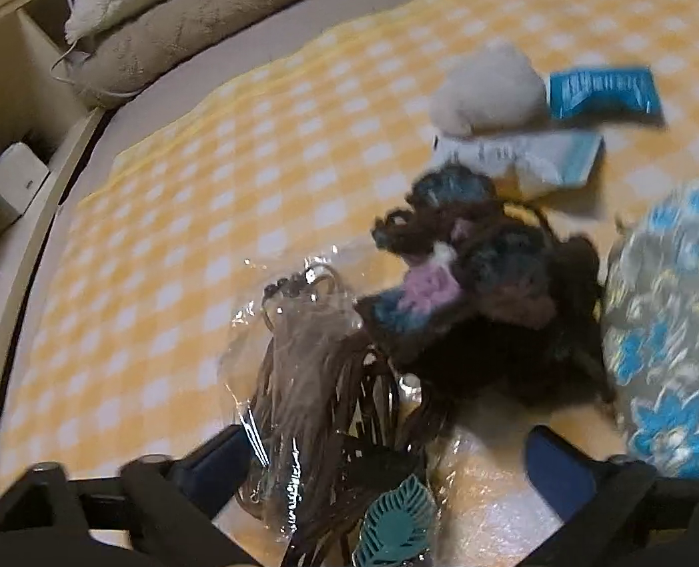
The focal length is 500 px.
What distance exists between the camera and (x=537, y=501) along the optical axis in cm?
14.1

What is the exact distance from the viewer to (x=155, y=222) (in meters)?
0.39

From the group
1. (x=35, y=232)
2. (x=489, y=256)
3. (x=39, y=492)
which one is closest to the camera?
(x=39, y=492)

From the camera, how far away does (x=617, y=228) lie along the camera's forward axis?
19.2 centimetres

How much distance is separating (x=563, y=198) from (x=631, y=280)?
0.10 meters

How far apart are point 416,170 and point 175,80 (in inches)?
21.41

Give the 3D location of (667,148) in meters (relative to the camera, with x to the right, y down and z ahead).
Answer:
(0.159, -0.072, 0.209)

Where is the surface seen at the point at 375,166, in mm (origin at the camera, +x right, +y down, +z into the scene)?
(15, -73, 306)

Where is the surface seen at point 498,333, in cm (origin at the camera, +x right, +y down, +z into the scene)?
(4.5, 1.5, 14.6)

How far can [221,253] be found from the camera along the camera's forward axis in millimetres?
316

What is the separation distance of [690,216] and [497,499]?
4.24 inches

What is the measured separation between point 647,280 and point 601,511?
0.08 m

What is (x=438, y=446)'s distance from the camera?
170 millimetres

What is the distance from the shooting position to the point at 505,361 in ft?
0.49

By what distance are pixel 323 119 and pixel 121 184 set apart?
247 mm

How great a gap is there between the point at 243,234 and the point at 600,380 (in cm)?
23.8

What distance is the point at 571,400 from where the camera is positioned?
0.16m

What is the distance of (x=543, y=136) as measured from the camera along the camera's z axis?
0.765 feet

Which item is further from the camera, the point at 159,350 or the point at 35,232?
the point at 35,232

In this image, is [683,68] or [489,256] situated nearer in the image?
[489,256]

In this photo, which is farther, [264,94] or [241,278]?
[264,94]

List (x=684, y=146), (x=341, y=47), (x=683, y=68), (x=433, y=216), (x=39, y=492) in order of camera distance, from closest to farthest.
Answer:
(x=39, y=492), (x=433, y=216), (x=684, y=146), (x=683, y=68), (x=341, y=47)

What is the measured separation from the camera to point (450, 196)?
0.544ft
